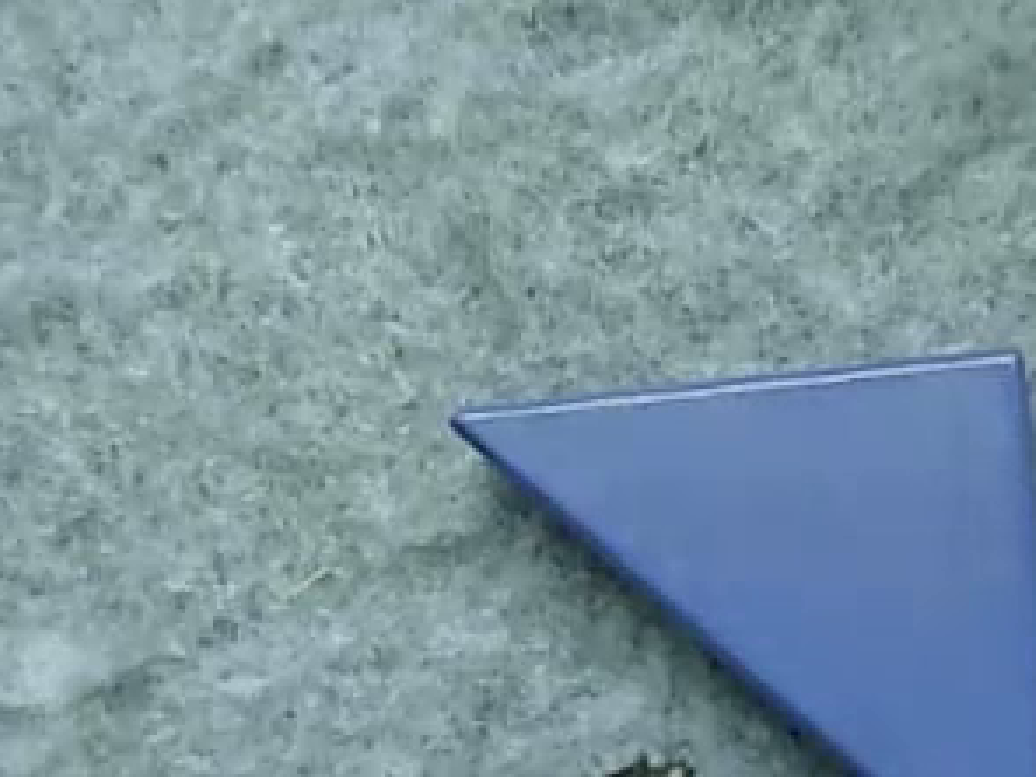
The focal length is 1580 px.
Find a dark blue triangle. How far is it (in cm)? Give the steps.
Location: (852, 565)
Opposite edges: (756, 688), (1024, 374)
Size in pixels = sqrt((1024 - 756)^2 + (688 - 374)^2) = 413 px
True size: about 3.2 cm
Depth = focal length * true size / size in pixels = 1580 * 3.2 / 413 = 12.2 cm
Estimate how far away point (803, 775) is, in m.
0.13
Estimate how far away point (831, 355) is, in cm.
13.3
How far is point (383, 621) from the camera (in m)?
0.14
